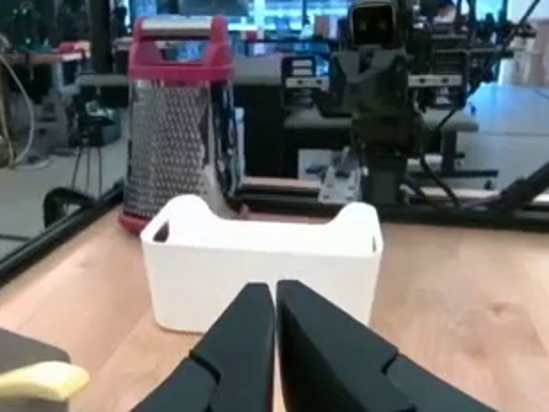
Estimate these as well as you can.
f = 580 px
- Which is farther out, the surface at (277, 154) or the surface at (159, 291)?
- the surface at (277, 154)
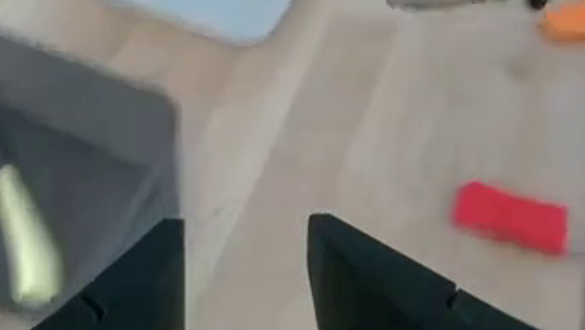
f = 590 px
- Which is farther out, the surface at (332, 70) or the surface at (15, 210)?
- the surface at (332, 70)
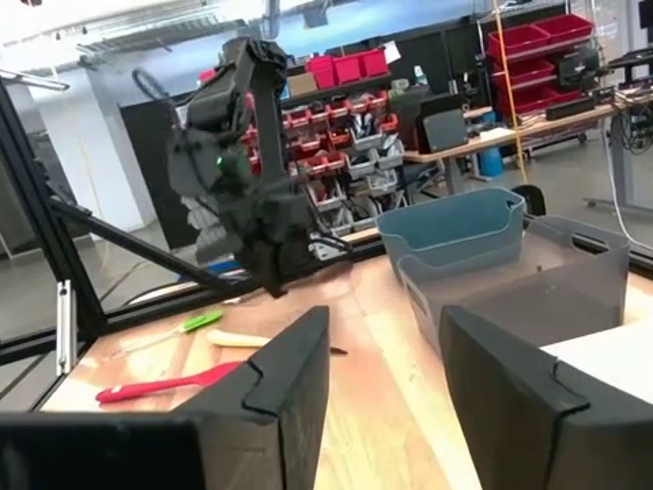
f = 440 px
- Which is farther out, the surface at (87, 425) or the surface at (134, 279)?
- the surface at (134, 279)
